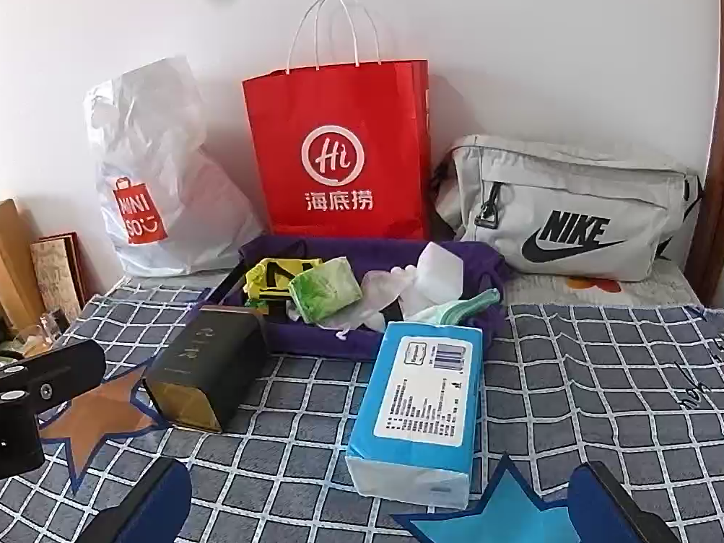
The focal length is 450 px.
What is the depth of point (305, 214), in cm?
61.4
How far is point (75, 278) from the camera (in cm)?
85.1
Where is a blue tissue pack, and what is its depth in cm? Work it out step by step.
Pixel: (413, 437)
Edge pixels: (360, 406), (475, 419)
Apparent size = √((475 - 360)² + (419 - 406)²) = 116 px
Actual size ≈ 8.8 cm
Distance from the camera = focal length · actual size / apparent size = 450 · 8.8 / 116 = 34.1 cm
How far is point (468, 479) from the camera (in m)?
0.293
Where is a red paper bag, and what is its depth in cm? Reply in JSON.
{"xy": [341, 133], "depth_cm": 53.0}
